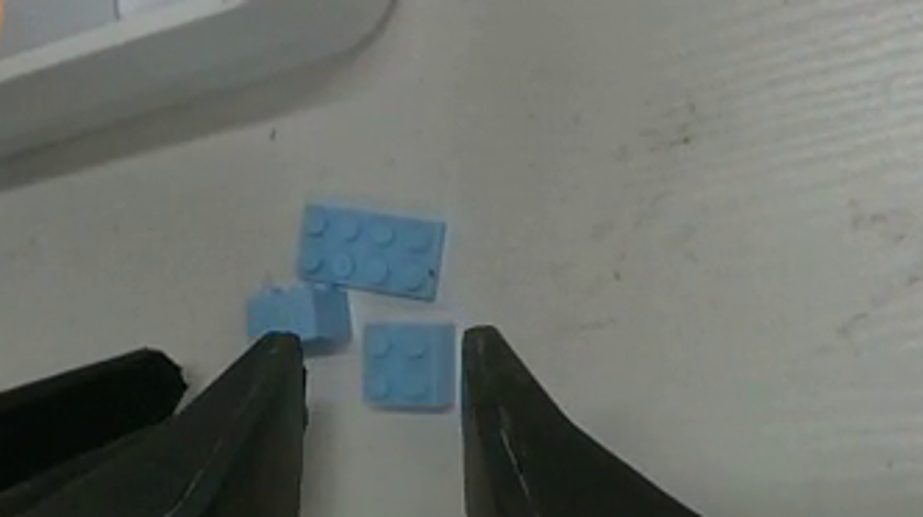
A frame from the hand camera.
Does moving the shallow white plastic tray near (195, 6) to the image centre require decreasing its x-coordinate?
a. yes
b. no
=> b
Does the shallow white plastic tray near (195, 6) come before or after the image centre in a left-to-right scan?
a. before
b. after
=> a
